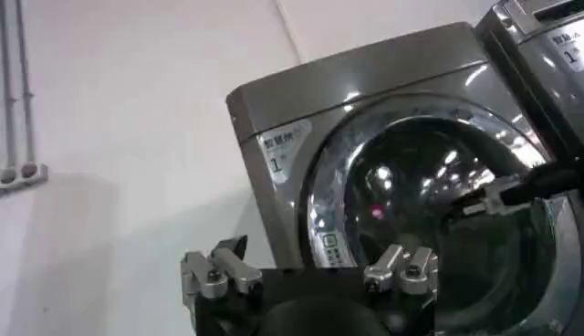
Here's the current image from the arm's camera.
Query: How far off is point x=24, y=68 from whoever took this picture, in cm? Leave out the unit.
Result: 156.8
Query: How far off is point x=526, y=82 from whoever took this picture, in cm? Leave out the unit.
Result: 77.0
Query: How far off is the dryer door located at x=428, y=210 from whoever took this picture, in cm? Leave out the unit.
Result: 68.9
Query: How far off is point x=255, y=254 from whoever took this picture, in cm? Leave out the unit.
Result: 133.1
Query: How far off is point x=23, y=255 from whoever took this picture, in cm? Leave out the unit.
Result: 134.2
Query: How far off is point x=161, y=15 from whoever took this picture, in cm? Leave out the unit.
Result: 172.2
